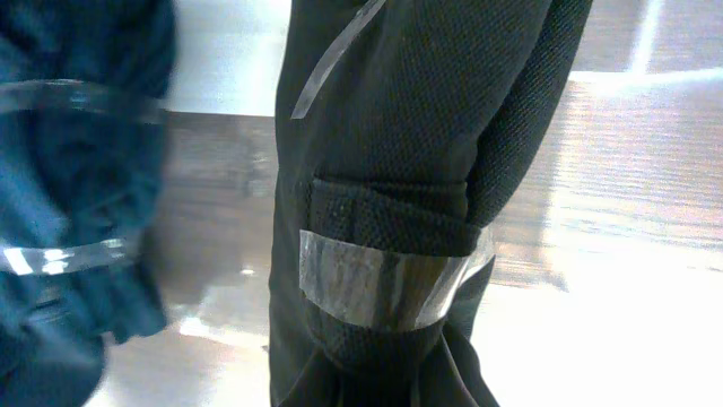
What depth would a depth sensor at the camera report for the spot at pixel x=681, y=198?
16.4 centimeters.
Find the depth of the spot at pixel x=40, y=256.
15.8 centimeters.
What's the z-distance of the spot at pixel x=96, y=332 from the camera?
18.3 centimeters.
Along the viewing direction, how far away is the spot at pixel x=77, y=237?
16.2 centimeters.
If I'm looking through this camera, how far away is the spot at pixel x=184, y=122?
21.6 centimeters.
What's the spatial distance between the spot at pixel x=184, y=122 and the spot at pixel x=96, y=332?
12.1 centimeters.
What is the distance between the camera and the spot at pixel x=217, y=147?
21.4 centimeters.
